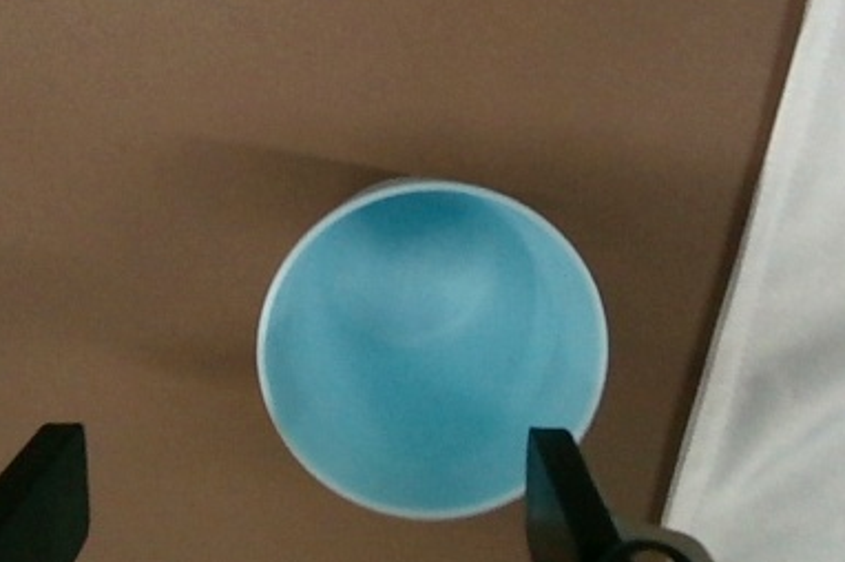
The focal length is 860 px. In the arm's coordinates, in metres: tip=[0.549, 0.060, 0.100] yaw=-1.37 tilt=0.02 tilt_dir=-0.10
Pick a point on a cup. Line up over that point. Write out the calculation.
Cup: pixel (430, 344)
Going straight down, the gripper lands at: (316, 403)
Offset right in the image ~ 0.033 m
Offset up in the image ~ -0.003 m
Image right, in the arm's axes = (cos(yaw), sin(yaw)) = (cos(-1.37), sin(-1.37)) = (0.199, -0.980)
Image up, in the arm's axes = (-sin(yaw), cos(yaw)) = (0.980, 0.199)
Move = offset right * image right + offset up * image up = 0.033 * (0.199, -0.980) + (-0.003) * (0.980, 0.199) = (0.004, -0.033) m
Target = tip + move = (0.549, 0.060) + (0.004, -0.033) = (0.553, 0.027) m
Distance to move = sqrt(0.004**2 + (-0.033)**2) = 0.033 m
Lined up before moving (within 0.02 m)? 0.033 >= 0.02, so no
